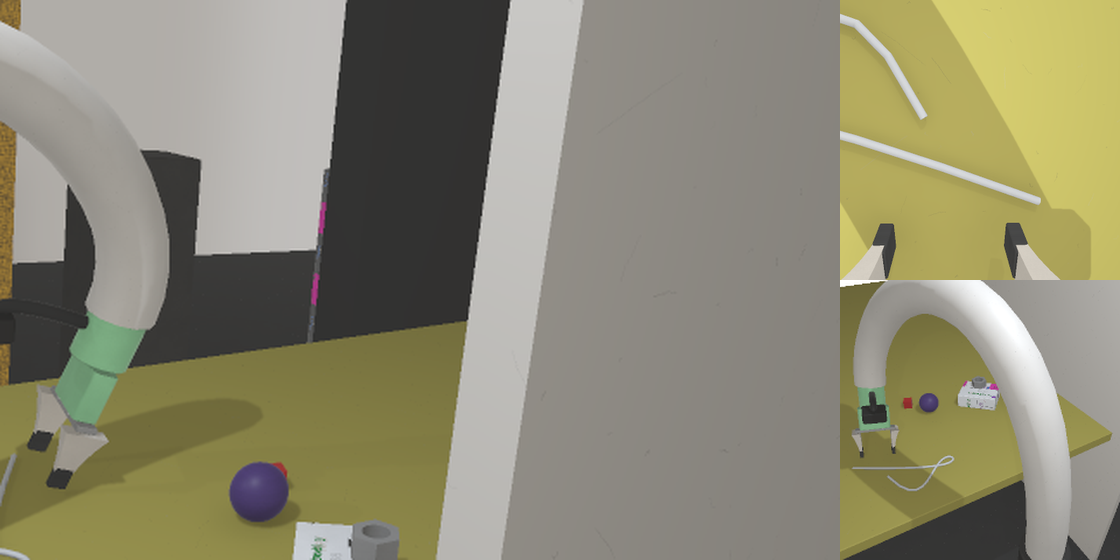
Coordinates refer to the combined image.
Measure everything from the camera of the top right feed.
From the viewpoint of this photo, the spot at 1067,58 is 7.0 in away.
The spot at 901,34 and the spot at 1012,32 sit about 2.9 in from each other.
In camera coordinates, the spot at 901,34 has a depth of 5.8 in.
Between the spot at 1020,61 and the spot at 880,70, the greater distance from the camera belongs to the spot at 1020,61.
The range from the camera to the spot at 909,49 is 5.9 in.
From where the picture was taken, the spot at 900,128 is about 5.8 in away.
